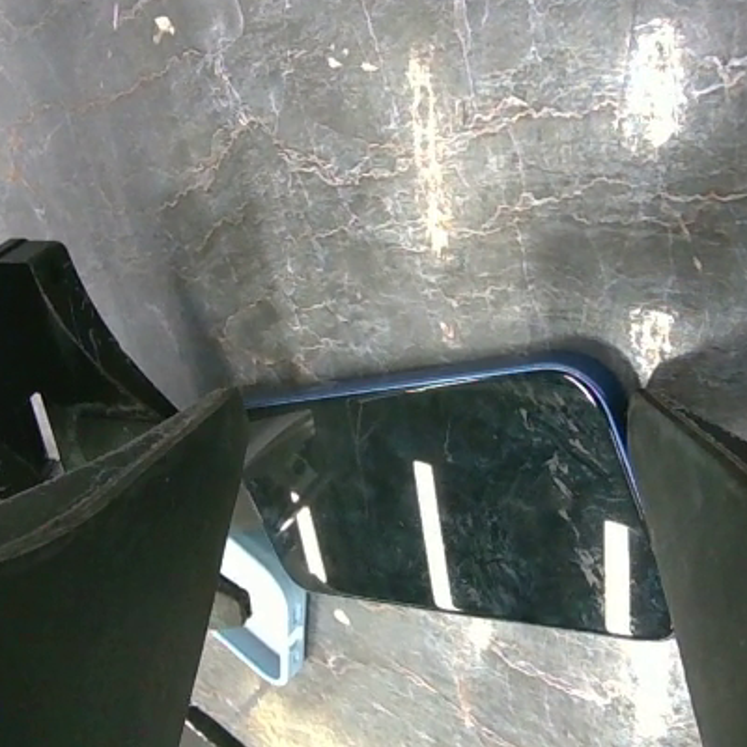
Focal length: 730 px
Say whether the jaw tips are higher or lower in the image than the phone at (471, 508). higher
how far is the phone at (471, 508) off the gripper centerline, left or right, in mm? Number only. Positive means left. -8
